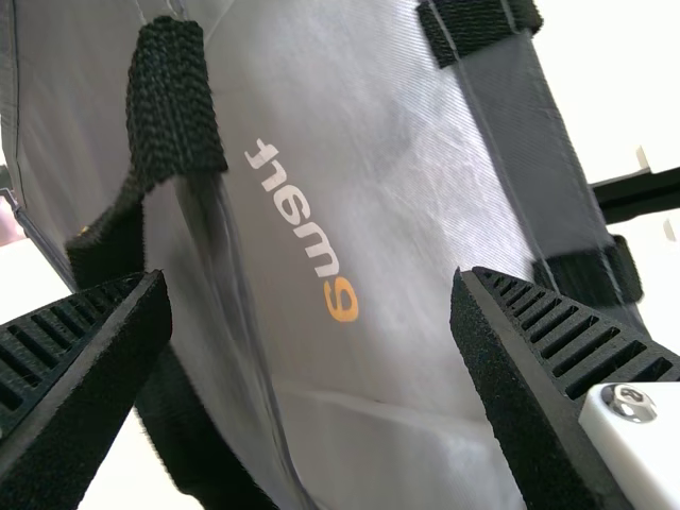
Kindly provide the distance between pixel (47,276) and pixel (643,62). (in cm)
54.4 cm
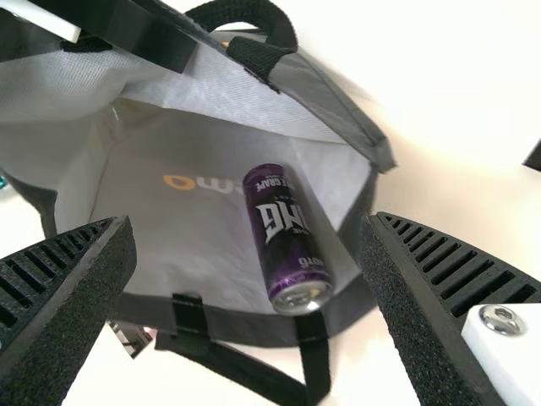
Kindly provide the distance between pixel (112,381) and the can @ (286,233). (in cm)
23.1 cm
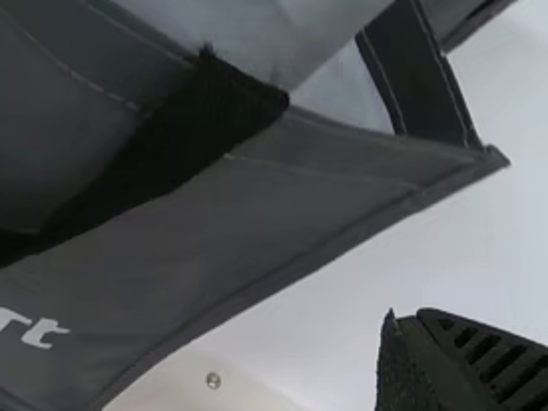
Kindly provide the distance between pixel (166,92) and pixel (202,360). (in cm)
44.8 cm
